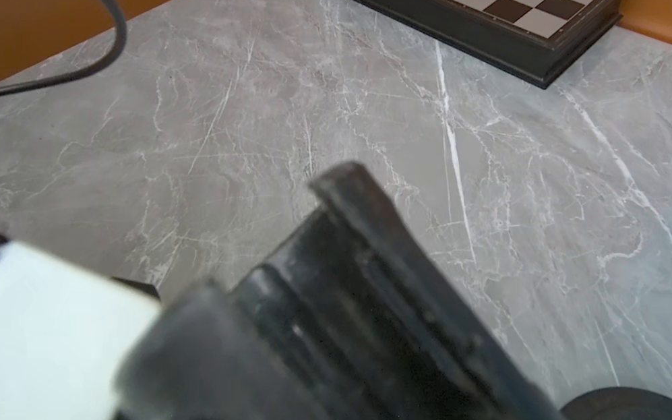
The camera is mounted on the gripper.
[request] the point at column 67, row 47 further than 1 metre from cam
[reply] no
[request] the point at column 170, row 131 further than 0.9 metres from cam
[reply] no
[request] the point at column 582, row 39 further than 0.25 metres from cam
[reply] yes
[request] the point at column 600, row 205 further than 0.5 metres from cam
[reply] no
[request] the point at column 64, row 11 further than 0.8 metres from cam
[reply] no
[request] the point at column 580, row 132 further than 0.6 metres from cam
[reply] no
